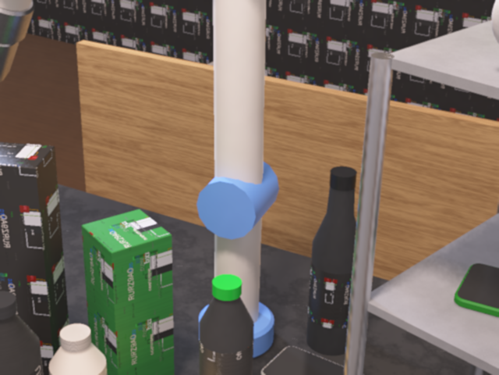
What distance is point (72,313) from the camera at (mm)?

1108

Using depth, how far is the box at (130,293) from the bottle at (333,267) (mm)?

239

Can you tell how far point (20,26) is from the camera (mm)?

977

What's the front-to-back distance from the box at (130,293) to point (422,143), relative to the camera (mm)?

354

